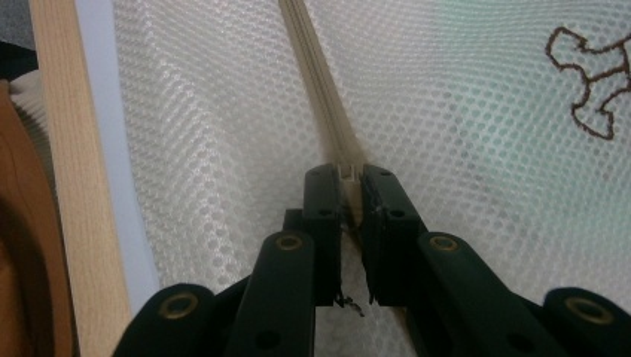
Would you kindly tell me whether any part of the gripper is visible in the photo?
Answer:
Yes, it is.
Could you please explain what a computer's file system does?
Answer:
It organises how files are stored and found on a storage device.
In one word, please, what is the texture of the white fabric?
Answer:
Mesh
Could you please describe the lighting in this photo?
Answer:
Fairly dim and uneven
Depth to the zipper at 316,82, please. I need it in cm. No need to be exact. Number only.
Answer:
12
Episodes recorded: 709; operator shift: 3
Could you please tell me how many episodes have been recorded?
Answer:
709 episodes
